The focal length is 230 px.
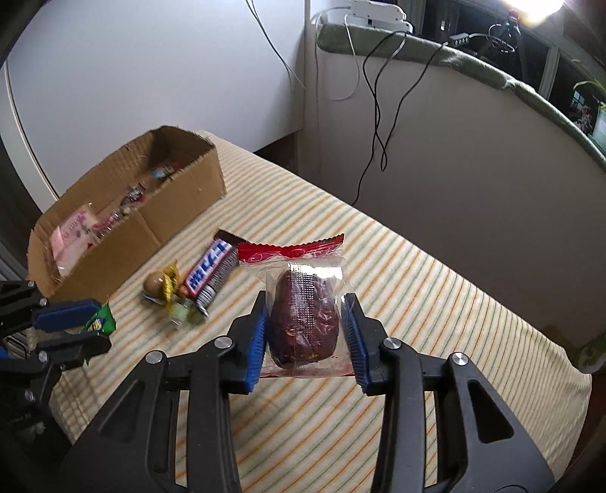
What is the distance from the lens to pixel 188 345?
0.156 meters

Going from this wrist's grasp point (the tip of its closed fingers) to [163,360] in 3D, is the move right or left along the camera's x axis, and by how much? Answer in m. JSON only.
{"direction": "left", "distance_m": 0.050}

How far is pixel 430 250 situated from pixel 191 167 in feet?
1.937

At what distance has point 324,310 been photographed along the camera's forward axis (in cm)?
9.4

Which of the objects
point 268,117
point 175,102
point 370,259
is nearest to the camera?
point 370,259

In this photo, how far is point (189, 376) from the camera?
61 millimetres

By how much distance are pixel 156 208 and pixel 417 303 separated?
0.250m

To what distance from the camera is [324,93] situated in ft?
1.685

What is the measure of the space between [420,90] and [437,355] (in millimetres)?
451

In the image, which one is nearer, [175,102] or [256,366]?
[256,366]

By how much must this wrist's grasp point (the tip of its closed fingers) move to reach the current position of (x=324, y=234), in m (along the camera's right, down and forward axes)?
(0.019, -0.040, 0.096)

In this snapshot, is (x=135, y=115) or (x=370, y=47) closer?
(x=135, y=115)

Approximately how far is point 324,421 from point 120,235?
0.222 m

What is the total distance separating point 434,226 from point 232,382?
576 millimetres

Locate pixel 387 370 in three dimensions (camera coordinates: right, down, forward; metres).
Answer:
(0.028, 0.045, 0.066)

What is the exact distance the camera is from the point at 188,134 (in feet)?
0.816

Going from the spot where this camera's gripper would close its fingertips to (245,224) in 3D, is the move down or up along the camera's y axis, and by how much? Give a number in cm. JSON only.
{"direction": "up", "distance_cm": 5.0}

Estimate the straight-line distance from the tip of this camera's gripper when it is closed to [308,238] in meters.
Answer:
0.100

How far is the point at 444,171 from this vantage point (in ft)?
1.366

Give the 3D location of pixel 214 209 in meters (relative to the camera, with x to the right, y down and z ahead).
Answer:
(-0.100, -0.031, 0.248)

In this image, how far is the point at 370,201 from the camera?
62.5cm

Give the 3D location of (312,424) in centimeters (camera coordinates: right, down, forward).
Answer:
(0.7, 12.9, 12.3)

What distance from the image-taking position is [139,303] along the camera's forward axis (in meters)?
0.175

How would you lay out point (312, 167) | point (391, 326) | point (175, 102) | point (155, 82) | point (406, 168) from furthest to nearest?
point (312, 167) > point (406, 168) > point (175, 102) > point (155, 82) > point (391, 326)

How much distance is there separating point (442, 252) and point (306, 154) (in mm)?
496

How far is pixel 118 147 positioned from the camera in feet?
0.949

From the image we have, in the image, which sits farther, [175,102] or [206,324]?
[175,102]
